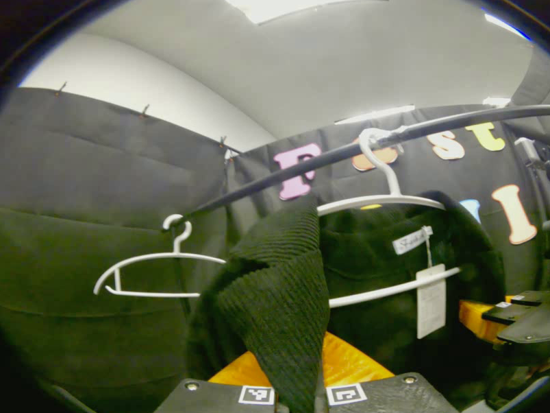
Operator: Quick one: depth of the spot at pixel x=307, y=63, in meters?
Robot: It's 1.930 m away.
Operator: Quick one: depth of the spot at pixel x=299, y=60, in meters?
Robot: It's 1.896 m away.
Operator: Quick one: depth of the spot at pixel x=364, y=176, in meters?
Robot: It's 1.032 m away.
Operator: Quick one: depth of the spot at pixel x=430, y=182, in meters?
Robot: It's 0.816 m away.
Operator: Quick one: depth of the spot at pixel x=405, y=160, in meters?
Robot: It's 0.930 m away.
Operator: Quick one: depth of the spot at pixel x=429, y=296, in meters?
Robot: It's 0.191 m away.
